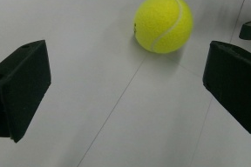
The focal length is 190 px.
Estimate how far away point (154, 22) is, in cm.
19.1
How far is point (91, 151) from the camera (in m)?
0.171
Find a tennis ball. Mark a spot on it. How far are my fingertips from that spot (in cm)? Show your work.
Where the fingertips would meet: pixel (123, 58), depth: about 10.8 cm
Tennis ball: pixel (163, 23), depth: about 18.9 cm
Forward = object depth - fingertip depth = 18.9 - 10.8 = 8.1 cm
Right of the fingertips: about 4.4 cm
Down from the fingertips: about -3.9 cm
Distance = sqrt(forward^2 + right^2 + down^2) = sqrt(8.1^2 + 4.4^2 + (-3.9)^2) = 10.0 cm
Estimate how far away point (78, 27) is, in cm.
23.8
